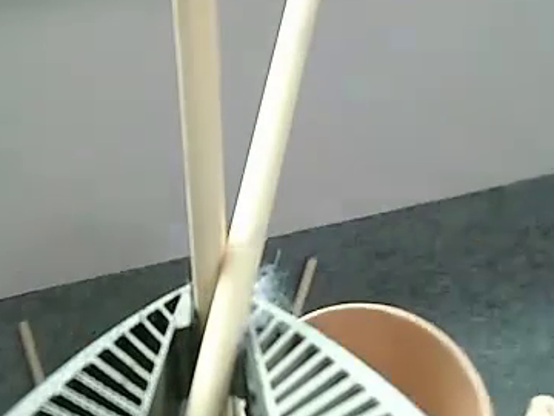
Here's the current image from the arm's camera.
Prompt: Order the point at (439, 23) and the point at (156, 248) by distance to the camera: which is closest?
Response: point at (439, 23)

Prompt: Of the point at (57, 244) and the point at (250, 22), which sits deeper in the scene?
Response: point at (57, 244)

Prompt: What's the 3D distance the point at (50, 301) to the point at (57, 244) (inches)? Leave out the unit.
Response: 1.7

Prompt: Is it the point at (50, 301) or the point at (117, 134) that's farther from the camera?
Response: point at (50, 301)

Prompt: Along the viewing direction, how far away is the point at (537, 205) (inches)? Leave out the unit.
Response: 20.2

